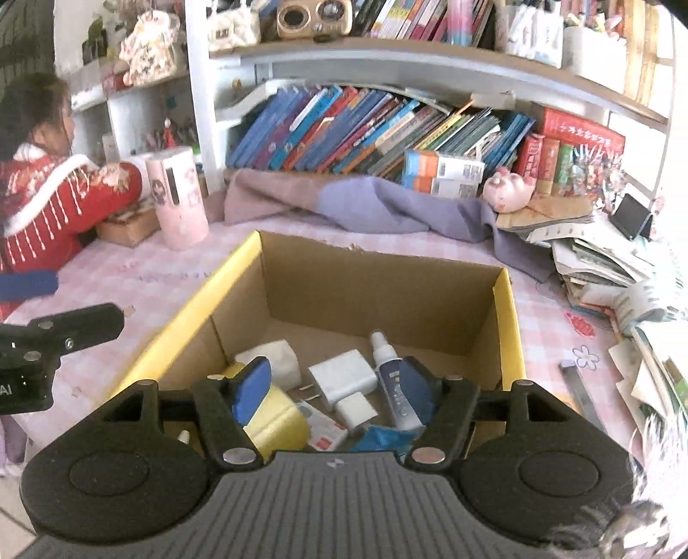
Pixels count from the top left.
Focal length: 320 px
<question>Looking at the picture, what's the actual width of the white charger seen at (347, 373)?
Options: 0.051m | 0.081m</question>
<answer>0.051m</answer>
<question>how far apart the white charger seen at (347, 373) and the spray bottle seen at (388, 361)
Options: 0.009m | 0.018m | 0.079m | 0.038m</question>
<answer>0.038m</answer>
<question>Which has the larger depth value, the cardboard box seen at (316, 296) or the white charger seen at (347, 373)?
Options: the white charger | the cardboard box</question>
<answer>the cardboard box</answer>
